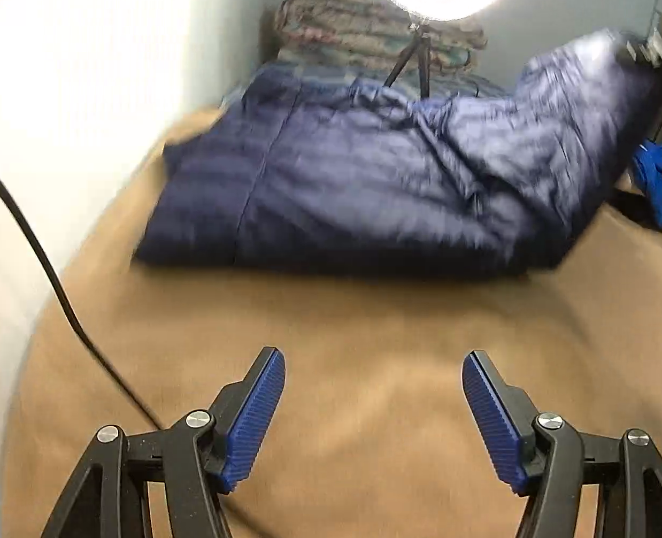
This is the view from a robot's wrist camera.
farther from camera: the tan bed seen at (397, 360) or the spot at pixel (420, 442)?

Of the tan bed seen at (397, 360) and the spot at pixel (420, 442), the more remote from the camera is the tan bed seen at (397, 360).

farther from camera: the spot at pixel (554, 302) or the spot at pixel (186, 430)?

Of the spot at pixel (554, 302) and the spot at pixel (186, 430), the more remote from the camera is the spot at pixel (554, 302).

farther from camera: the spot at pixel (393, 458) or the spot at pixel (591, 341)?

Of the spot at pixel (393, 458) and the spot at pixel (591, 341), the more remote from the camera is the spot at pixel (591, 341).

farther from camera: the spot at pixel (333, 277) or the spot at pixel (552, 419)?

Of the spot at pixel (333, 277) and the spot at pixel (552, 419), the more remote from the camera is the spot at pixel (333, 277).

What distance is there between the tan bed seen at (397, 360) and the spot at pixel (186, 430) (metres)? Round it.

The distance of the tan bed seen at (397, 360) from the spot at pixel (186, 430) is about 0.12 m.

